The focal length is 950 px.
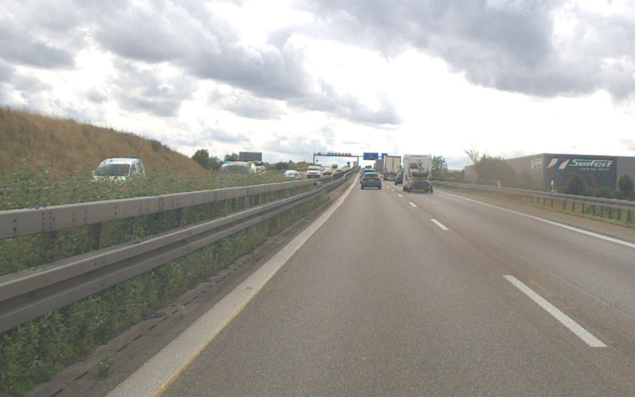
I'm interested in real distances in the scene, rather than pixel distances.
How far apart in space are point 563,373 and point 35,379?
154 inches

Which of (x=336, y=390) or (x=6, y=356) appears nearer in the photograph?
(x=6, y=356)

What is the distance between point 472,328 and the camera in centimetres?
937

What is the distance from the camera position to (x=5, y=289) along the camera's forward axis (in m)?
6.24

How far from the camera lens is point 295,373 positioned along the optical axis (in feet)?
24.2

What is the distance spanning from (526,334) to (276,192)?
58.5 ft

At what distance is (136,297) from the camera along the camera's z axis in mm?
9471

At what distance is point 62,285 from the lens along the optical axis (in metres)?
7.54

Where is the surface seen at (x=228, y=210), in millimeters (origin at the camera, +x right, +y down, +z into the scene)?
(-1481, 196, 16080)

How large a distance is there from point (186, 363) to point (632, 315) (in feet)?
17.4

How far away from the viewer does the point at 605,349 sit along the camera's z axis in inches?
327

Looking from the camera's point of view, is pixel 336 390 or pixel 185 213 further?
pixel 185 213

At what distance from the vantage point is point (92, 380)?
715 cm

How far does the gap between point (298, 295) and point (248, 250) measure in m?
6.07

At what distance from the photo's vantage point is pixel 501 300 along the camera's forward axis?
11462mm

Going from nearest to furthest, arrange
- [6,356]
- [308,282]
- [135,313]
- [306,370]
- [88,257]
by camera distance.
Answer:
[6,356], [306,370], [88,257], [135,313], [308,282]

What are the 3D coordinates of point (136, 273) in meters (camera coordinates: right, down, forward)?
(-1.78, 0.71, 9.60)

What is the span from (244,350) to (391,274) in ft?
21.2

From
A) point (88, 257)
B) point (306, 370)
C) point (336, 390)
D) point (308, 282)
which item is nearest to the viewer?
point (336, 390)

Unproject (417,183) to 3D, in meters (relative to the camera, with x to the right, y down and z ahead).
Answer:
(7.45, -1.07, 69.99)

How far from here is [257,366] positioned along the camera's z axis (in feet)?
24.8

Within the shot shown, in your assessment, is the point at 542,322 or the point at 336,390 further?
the point at 542,322

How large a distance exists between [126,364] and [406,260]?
9.85m
